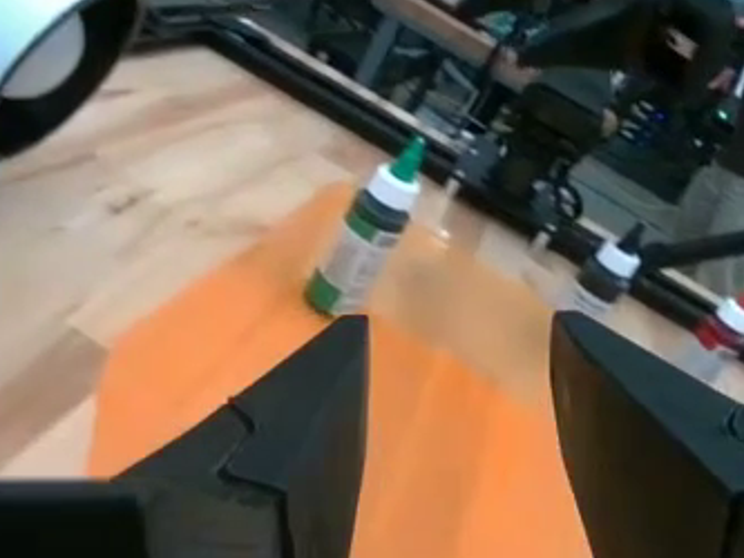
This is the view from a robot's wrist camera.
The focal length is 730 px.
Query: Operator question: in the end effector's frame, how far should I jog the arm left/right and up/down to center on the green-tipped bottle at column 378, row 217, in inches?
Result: 0.9 left, 3.4 down
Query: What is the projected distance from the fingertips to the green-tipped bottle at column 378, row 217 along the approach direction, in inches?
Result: 11.9
